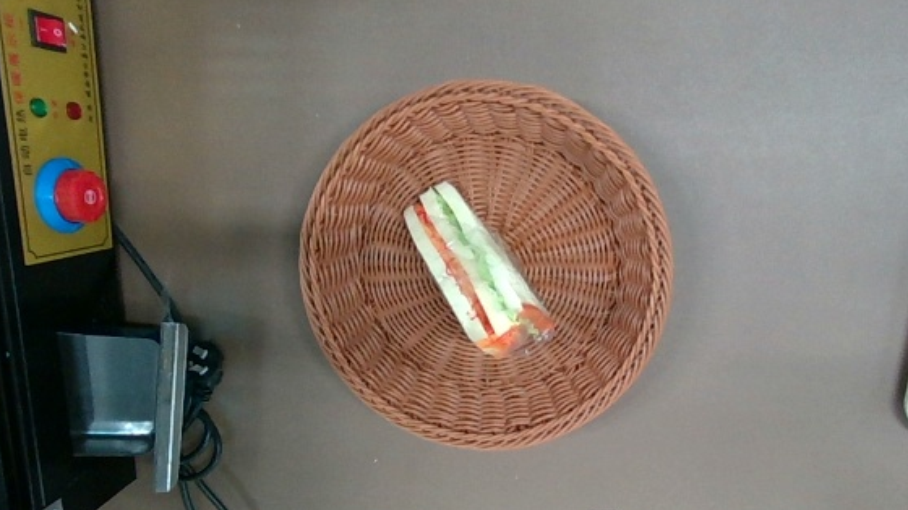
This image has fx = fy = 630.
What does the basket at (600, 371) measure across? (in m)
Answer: 0.290
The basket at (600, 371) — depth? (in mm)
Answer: 514
